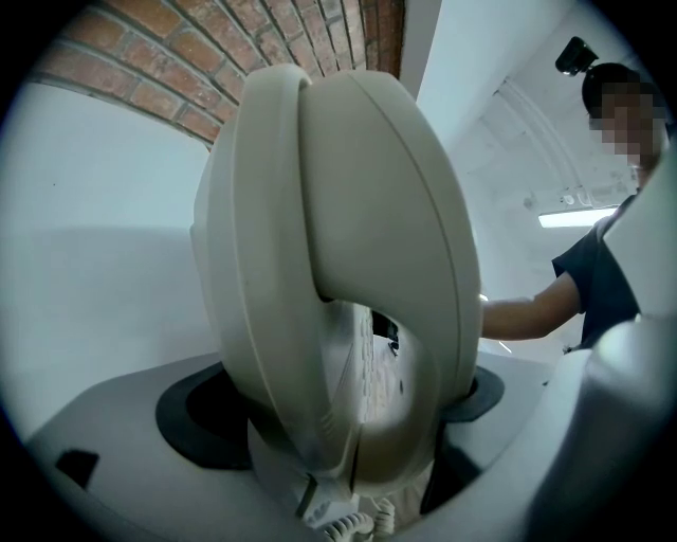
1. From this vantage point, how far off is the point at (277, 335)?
Its depth is about 48 mm.
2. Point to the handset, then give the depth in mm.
(339, 266), 53 mm
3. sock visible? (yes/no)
no
